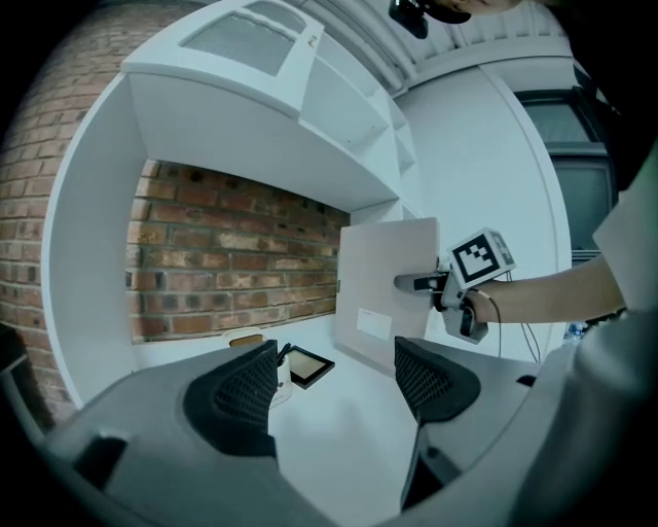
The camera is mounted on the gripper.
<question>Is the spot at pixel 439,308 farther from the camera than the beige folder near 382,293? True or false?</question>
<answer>false</answer>
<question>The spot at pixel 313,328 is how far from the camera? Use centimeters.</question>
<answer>around 51.0 centimeters</answer>
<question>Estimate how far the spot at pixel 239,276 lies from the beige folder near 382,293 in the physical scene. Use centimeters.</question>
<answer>around 39.8 centimeters</answer>
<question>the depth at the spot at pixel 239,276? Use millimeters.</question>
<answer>around 417 millimeters</answer>
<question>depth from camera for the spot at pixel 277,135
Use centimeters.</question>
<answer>around 23.0 centimeters</answer>
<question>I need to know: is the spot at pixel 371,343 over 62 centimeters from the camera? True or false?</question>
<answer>false</answer>
